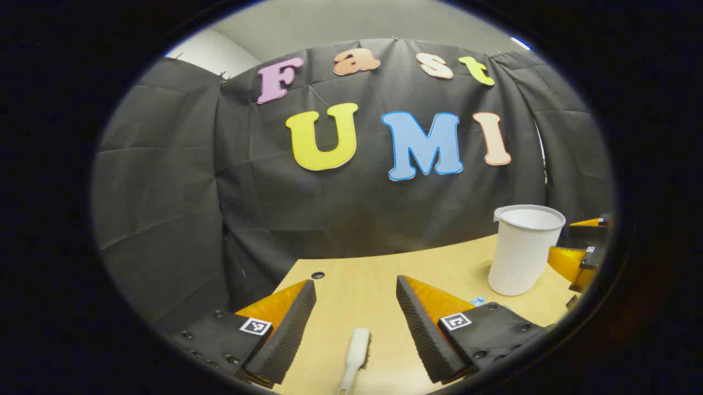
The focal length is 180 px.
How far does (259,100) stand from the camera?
0.59 metres

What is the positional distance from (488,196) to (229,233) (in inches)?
49.34

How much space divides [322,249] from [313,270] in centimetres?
10.8

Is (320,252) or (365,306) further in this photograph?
(320,252)

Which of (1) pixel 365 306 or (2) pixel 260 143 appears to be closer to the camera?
(1) pixel 365 306

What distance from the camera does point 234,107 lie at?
60.5 centimetres

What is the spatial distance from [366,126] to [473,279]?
2.380 ft

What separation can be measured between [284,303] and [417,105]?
740 mm

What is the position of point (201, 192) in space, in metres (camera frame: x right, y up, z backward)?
(-0.692, 0.051, -0.585)

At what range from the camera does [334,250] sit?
71.5 cm

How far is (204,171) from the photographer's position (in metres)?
0.60

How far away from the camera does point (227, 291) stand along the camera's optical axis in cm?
61.7

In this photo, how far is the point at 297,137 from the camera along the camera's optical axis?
0.62 m

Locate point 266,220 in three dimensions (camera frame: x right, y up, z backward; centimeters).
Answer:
(-37.7, -9.1, -70.5)

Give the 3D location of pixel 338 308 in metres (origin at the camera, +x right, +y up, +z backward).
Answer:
(-0.039, -0.357, -0.428)

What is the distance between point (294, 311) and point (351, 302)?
460mm

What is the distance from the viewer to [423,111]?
551 mm

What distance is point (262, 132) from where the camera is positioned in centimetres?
63.0

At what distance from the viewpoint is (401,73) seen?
1.679 feet

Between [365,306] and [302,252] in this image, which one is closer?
[365,306]

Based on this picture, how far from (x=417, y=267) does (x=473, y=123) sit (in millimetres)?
698
